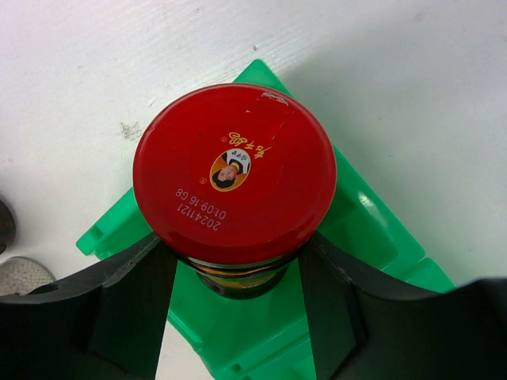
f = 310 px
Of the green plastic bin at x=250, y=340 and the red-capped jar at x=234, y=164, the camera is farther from the green plastic bin.
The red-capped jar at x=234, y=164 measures 2.5 inches across.
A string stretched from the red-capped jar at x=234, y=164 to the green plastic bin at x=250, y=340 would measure 4.7 inches.
